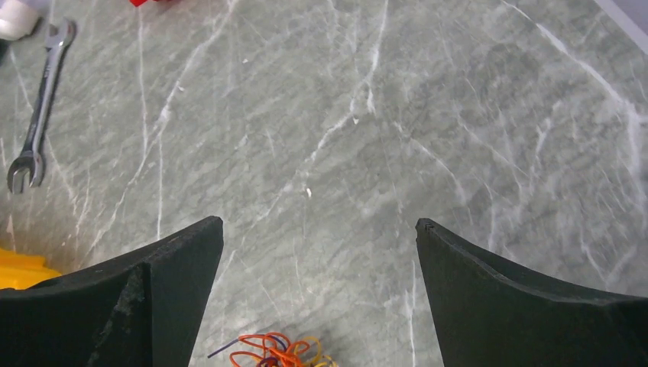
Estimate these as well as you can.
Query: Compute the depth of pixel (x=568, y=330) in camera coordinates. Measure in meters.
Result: about 0.05 meters
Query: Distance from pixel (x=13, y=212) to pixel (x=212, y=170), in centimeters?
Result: about 27 centimeters
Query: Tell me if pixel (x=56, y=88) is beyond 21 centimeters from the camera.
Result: yes
